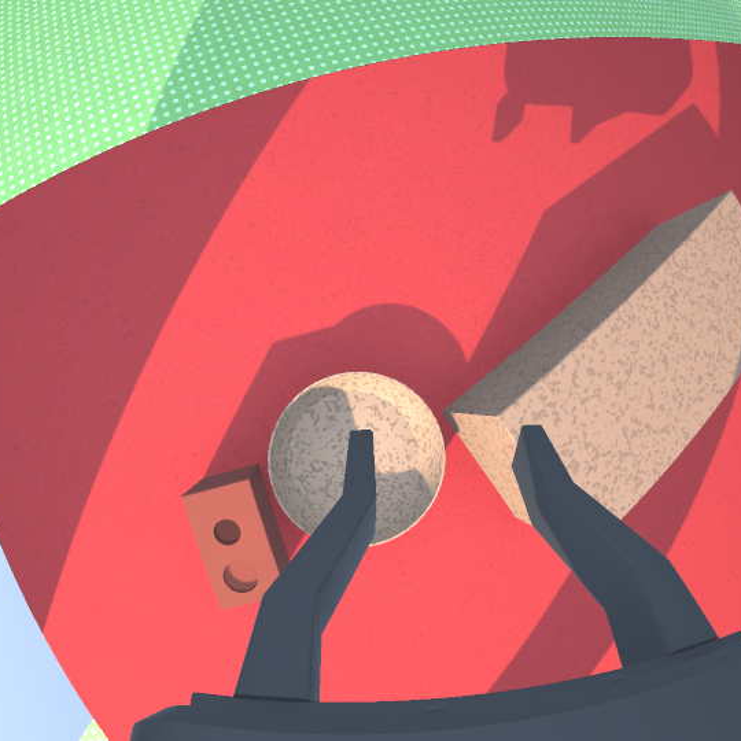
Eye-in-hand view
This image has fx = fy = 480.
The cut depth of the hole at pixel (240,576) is 3mm.
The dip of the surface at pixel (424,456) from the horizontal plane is 58°.
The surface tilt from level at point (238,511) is 0°.
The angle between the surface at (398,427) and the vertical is 90°.
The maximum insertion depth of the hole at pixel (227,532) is 7mm.
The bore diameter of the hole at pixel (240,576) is 18mm.
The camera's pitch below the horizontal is 81°.
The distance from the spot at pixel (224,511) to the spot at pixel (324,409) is 87mm.
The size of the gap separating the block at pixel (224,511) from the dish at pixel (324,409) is 7mm.
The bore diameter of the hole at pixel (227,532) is 14mm.
